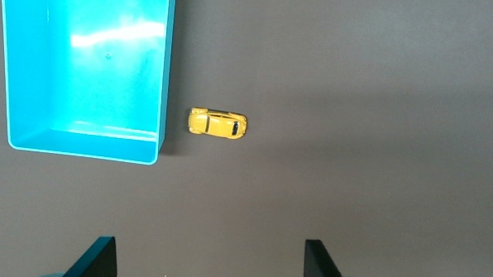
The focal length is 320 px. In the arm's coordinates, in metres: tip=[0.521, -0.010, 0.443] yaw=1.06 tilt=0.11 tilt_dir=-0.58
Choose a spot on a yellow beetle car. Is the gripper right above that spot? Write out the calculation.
Yellow beetle car: pixel (222, 124)
Going straight down, the gripper lands at: (226, 126)
Gap right in the picture ≈ -0.008 m
Gap up in the picture ≈ 0.004 m
Picture right, in the arm's axes = (cos(yaw), sin(yaw)) = (cos(1.06), sin(1.06)) = (0.489, 0.872)
Picture up, in the arm's axes = (-sin(yaw), cos(yaw)) = (-0.872, 0.489)
Move = gap right * picture right + gap up * picture up = -0.008 * (0.489, 0.872) + 0.004 * (-0.872, 0.489) = (-0.007, -0.005) m
Target = tip + move = (0.521, -0.010) + (-0.007, -0.005) = (0.514, -0.015) m
Distance to move = sqrt((-0.007)^2 + (-0.005)^2) = 0.009 m
Lined up (within 0.02 m)? 0.009 < 0.02, so yes
